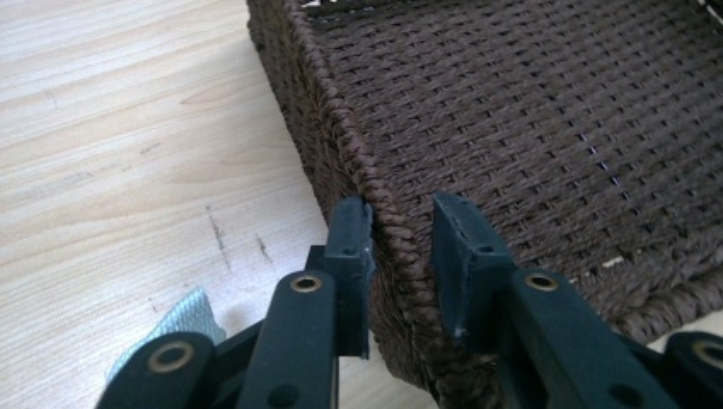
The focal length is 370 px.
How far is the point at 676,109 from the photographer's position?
27.6cm

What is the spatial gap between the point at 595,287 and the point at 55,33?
393mm

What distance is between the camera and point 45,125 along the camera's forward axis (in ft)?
0.758

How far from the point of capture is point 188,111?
0.803 feet

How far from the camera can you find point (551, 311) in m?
0.064

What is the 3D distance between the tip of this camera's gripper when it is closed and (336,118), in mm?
55

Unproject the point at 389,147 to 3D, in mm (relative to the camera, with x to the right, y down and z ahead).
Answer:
(18, -37, 240)

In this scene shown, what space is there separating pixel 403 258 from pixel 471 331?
0.028 meters

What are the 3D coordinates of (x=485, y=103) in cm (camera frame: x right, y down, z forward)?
(8.7, -7.2, 26.1)

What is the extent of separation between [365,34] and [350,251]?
24.4 cm

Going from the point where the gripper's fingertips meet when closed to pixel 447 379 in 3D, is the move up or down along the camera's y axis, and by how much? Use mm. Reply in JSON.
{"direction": "down", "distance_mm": 34}

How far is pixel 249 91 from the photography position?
256 millimetres

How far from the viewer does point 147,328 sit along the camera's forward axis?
0.189 m

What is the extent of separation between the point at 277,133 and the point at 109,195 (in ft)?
0.344

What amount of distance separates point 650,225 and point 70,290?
0.343 metres

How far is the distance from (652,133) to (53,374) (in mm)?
392

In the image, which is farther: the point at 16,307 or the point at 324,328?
the point at 16,307

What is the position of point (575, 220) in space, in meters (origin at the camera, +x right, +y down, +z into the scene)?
(0.134, 0.010, 0.231)

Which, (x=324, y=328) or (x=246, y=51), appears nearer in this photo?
(x=324, y=328)

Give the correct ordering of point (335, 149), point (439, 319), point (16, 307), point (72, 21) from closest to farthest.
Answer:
point (439, 319)
point (335, 149)
point (16, 307)
point (72, 21)

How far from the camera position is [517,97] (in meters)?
0.266

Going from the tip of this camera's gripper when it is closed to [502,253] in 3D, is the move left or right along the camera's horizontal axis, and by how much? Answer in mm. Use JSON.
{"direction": "right", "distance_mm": 20}

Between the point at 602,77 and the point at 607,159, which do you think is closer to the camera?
the point at 607,159

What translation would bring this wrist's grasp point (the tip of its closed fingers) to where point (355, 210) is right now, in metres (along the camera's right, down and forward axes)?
(-0.011, -0.006, -0.011)

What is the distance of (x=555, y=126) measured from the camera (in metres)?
0.257

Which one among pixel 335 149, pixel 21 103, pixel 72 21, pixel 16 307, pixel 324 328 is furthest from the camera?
pixel 72 21

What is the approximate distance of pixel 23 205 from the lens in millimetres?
209
